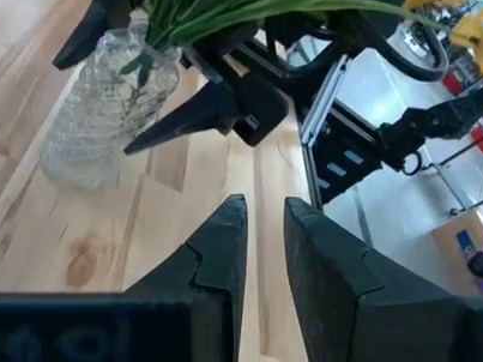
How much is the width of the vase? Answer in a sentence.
The estimated width of the vase is 0.055m.
